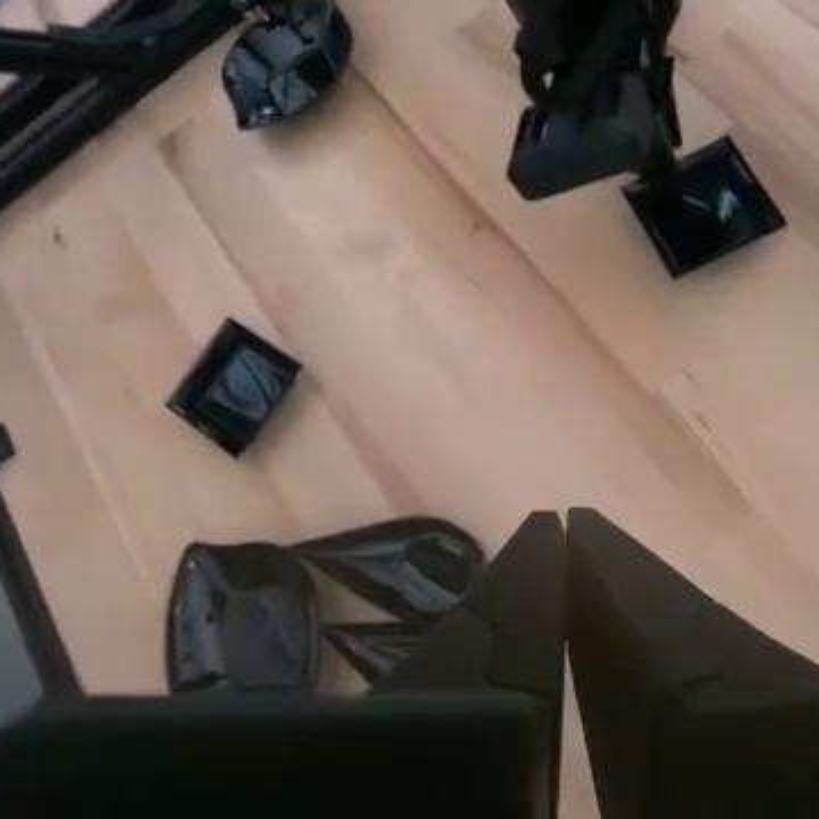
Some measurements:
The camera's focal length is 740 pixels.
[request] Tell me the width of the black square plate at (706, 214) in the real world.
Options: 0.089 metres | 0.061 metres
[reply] 0.061 metres
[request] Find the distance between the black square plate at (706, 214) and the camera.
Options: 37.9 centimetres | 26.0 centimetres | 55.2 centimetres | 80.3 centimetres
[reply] 37.9 centimetres
